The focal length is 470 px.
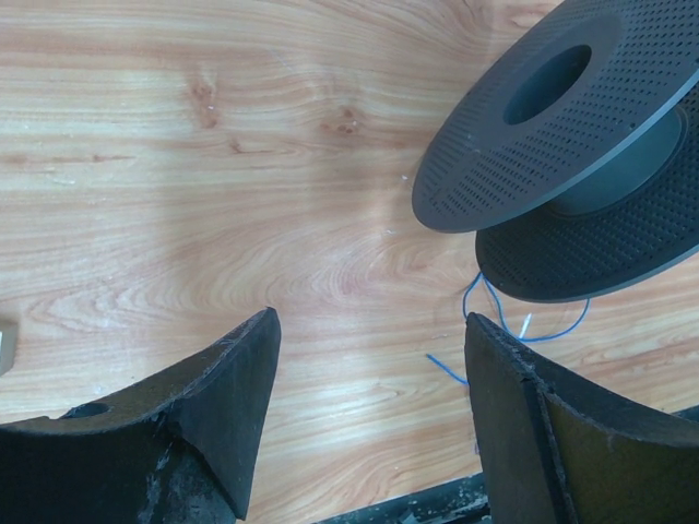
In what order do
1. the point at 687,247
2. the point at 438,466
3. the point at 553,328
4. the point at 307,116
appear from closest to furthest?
1. the point at 687,247
2. the point at 307,116
3. the point at 438,466
4. the point at 553,328

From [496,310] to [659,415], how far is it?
30.4 centimetres

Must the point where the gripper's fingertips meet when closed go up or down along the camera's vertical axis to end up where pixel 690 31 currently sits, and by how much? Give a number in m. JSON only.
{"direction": "up", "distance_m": 0.107}

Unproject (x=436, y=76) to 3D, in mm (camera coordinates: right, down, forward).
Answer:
(63, -134, 340)

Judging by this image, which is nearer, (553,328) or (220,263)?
(220,263)

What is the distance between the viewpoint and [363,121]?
0.323m

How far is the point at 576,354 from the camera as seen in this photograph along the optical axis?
1.317ft

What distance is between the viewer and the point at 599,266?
22.4 centimetres

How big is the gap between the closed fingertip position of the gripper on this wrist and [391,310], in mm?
192

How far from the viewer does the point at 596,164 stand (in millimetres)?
174

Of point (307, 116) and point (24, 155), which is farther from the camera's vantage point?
point (307, 116)

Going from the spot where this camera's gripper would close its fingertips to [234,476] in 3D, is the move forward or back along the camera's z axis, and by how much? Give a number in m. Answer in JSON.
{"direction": "back", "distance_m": 0.045}

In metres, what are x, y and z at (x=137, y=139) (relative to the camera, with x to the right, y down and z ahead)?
(-0.122, -0.071, 0.277)

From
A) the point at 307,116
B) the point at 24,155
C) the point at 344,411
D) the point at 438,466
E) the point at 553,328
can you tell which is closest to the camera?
the point at 24,155

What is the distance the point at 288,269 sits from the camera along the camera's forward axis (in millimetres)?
312

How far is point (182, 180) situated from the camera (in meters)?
0.287

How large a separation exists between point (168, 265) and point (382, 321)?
146 mm

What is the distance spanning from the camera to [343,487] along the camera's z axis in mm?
334

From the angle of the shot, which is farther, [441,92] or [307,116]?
[441,92]

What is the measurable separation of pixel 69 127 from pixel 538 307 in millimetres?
351

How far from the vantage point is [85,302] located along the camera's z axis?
10.78 inches

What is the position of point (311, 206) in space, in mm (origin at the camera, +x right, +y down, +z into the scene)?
(-24, -36, 315)

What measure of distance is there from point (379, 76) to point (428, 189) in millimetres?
97

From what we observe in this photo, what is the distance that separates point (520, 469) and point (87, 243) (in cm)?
26.1

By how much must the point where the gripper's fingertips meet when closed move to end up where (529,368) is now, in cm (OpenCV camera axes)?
(3.1, 0.3, -5.3)

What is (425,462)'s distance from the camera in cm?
35.6

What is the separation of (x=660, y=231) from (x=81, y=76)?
12.11 inches
